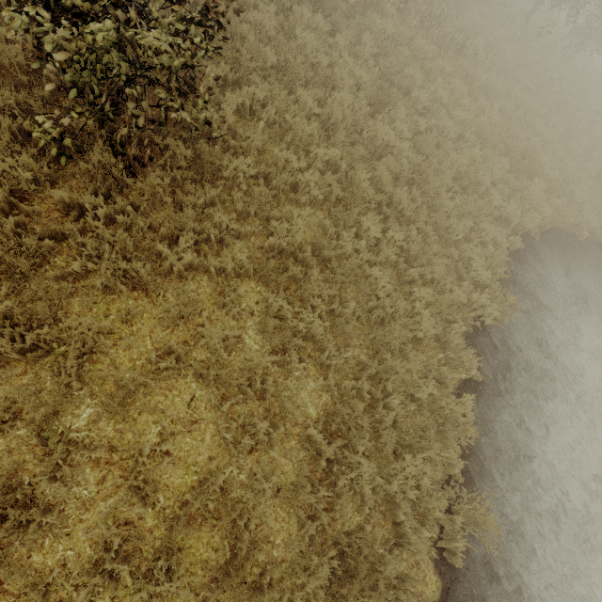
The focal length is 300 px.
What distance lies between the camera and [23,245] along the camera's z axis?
3.42 meters

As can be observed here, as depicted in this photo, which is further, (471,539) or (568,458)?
(568,458)

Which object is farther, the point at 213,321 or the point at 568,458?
the point at 568,458

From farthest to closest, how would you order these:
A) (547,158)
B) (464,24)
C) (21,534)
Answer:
(464,24) → (547,158) → (21,534)

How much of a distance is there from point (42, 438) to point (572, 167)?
54.4 feet

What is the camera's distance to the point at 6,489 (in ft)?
8.89

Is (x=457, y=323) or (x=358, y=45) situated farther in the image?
(x=358, y=45)

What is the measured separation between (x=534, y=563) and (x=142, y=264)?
299 inches

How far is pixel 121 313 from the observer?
3756 millimetres

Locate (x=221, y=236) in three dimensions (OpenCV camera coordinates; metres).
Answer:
(-1.20, -0.97, 4.53)

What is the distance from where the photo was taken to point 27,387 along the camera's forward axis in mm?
3135

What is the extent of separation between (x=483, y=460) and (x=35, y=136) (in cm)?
833

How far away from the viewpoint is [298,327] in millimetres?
4359

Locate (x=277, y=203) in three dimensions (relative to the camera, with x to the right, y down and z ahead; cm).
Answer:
(-42, -177, 548)

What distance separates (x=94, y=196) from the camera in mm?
4070

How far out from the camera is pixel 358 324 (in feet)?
15.7

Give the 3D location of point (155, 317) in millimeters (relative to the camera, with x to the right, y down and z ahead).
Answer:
(-1882, 213, 3898)

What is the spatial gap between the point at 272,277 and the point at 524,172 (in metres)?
9.64

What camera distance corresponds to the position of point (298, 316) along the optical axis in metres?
4.36

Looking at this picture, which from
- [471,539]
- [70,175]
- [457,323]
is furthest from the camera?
[457,323]

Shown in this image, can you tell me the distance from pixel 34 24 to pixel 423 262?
7491mm

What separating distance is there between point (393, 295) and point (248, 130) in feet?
12.9

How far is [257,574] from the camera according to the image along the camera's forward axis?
3.31 meters
